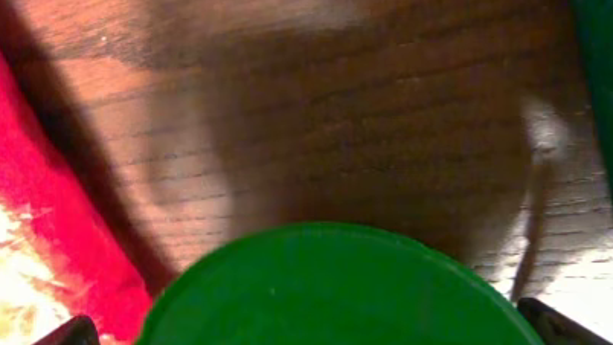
[INFO] lens-to-point (x=478, y=292) distance (cm): 7.4
[INFO] depth at point (x=35, y=135) (cm): 9.5
[INFO] point-to-point distance point (x=206, y=187)–point (x=35, y=135) (cm): 3.5
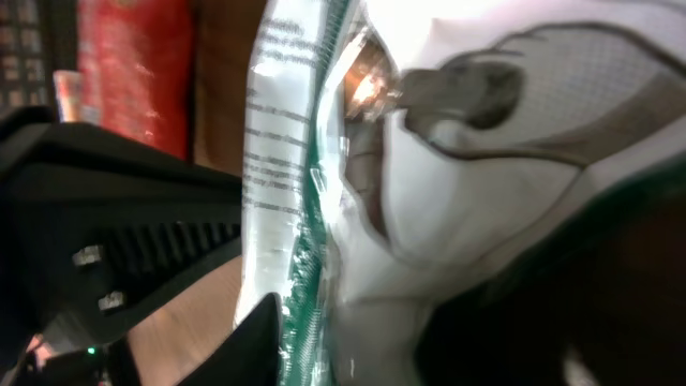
[INFO] lens-to-point (x=25, y=197) distance (cm): 9.1
[INFO] depth at point (x=300, y=261) (cm): 10.6
[INFO] point-to-point distance point (x=25, y=197)–point (x=467, y=247) (cm): 11.3
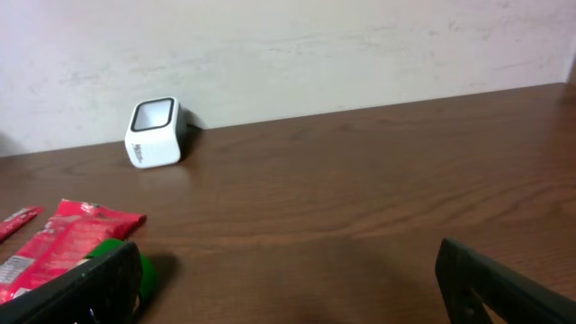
[INFO] lens-to-point (x=487, y=123) distance (cm): 47.5
[INFO] depth at point (x=193, y=235) (cm): 35.3
[INFO] point-to-point distance point (x=487, y=123)–point (x=320, y=181) (cm): 30.3
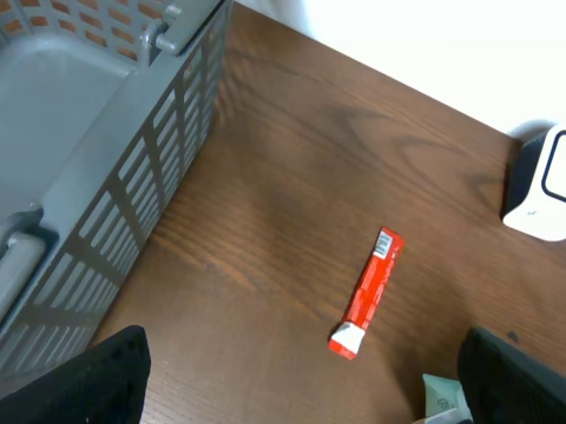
[INFO] lens-to-point (x=531, y=382) distance (cm): 6.5
[INFO] depth at point (x=309, y=402) (cm): 38.5
[INFO] point-to-point distance point (x=508, y=349)–point (x=301, y=40) (cm): 53.4
